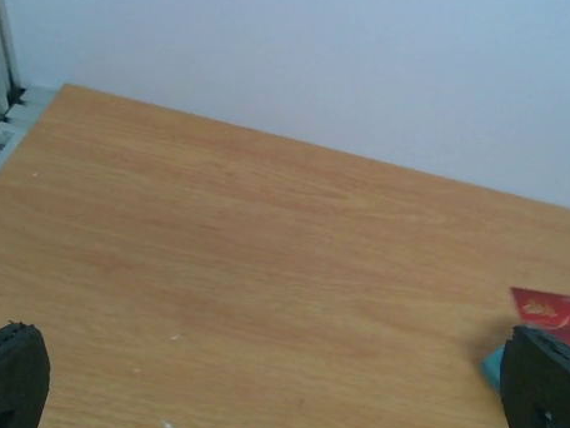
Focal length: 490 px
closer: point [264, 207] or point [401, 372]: Point [401, 372].
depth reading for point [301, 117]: 0.505 m.
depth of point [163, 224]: 0.419 m.
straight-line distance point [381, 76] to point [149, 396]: 0.335 m.
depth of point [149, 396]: 0.331 m.
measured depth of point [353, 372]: 0.376 m.
